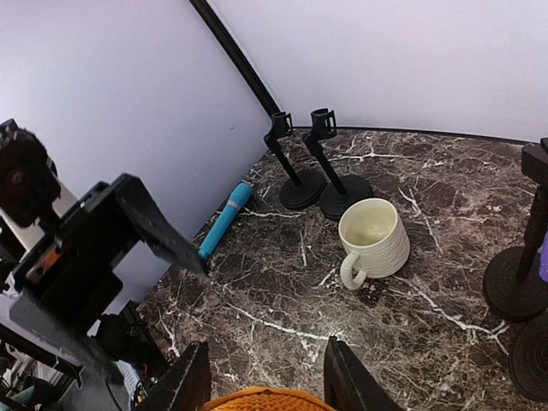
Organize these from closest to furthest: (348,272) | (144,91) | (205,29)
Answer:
(348,272), (144,91), (205,29)

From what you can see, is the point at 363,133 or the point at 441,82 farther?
the point at 363,133

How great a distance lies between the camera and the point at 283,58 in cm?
71.3

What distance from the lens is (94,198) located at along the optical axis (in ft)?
0.58

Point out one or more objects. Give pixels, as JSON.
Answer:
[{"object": "cream mug", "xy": [372, 240]}]

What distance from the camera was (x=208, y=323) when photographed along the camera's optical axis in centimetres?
54.5

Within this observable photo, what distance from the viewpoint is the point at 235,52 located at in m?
0.78

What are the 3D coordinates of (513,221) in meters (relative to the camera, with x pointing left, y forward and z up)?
(-0.383, 0.343, -0.023)

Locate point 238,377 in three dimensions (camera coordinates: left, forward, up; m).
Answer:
(0.007, 0.067, -0.044)

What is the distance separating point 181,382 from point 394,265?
0.40 m

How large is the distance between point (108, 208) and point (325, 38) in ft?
1.98

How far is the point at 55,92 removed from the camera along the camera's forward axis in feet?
1.72

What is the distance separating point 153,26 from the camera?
63.6cm

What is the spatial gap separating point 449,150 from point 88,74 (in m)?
0.82

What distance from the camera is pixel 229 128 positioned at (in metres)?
0.85

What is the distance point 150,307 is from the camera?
0.67 m

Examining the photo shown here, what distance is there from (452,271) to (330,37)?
0.53m

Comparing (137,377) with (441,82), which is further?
(137,377)
